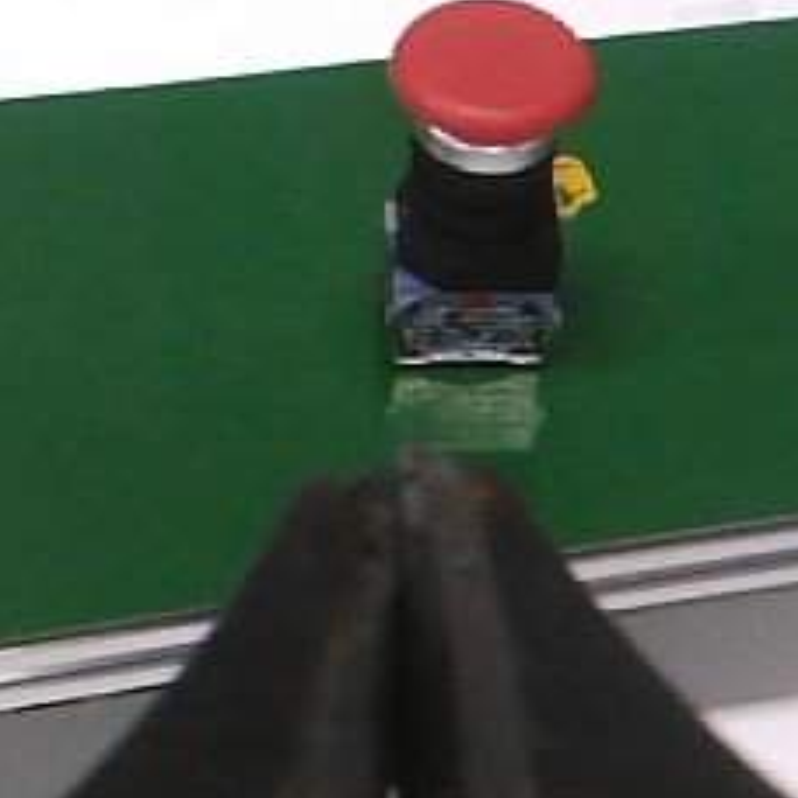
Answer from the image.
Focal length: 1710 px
[request] the red button at (491, 71) how wide
Give it in cm. Roughly is fine. Number only.
[reply] 4
[request] What's the depth to the red button at (491, 71), in cm? Roughly is fine. Number only.
[reply] 31
